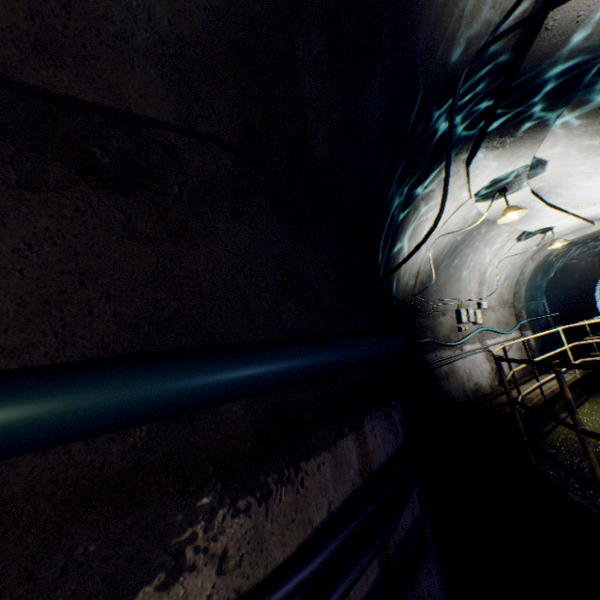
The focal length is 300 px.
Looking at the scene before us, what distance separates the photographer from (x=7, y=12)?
579 mm

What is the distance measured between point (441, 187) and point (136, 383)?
4957 millimetres

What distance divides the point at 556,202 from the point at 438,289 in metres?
2.86

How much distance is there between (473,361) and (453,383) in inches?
54.0

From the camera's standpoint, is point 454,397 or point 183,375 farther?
point 454,397

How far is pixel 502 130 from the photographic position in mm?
3461

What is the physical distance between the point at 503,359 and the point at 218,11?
3.96 metres

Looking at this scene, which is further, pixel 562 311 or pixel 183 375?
pixel 562 311

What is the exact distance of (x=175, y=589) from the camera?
0.58 meters

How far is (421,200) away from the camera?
4.39m

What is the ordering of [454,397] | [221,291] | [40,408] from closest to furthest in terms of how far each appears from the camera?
[40,408]
[221,291]
[454,397]

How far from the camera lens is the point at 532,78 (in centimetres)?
279

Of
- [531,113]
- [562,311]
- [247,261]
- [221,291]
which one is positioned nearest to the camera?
[221,291]

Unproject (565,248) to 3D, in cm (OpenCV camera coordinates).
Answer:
(941, -181, 1062)

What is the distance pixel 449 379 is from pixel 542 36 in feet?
20.6

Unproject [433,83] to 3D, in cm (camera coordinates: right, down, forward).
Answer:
(97, -157, 219)

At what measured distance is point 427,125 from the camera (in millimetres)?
2693

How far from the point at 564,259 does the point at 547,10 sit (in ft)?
42.0

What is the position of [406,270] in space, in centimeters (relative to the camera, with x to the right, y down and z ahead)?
(202, -56, 570)

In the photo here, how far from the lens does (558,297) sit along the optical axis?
14.1m

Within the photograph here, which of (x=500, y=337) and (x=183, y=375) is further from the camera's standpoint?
(x=500, y=337)

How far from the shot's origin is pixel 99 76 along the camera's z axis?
26.2 inches

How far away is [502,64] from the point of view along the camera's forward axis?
2.69 metres
